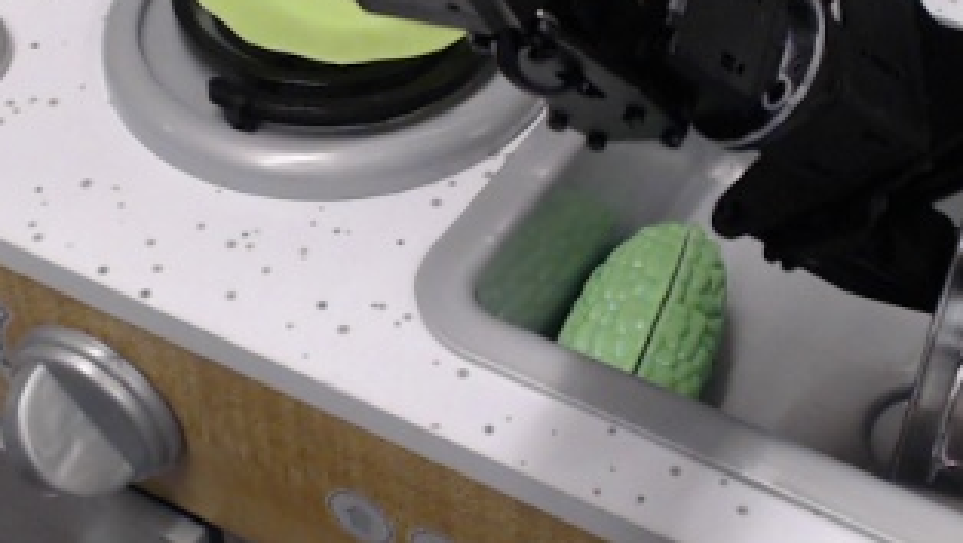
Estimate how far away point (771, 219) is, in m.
0.445
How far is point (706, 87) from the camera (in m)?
0.381
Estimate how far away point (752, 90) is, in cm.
38.7
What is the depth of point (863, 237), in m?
0.453
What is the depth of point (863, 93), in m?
0.400
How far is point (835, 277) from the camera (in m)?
0.455
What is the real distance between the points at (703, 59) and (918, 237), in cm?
11.9
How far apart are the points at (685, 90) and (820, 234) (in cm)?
8.0
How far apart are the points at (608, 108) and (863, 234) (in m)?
0.097
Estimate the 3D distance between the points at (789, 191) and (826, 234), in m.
0.016
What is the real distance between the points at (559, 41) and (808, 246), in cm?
12.4
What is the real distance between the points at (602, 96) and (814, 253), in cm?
9.4
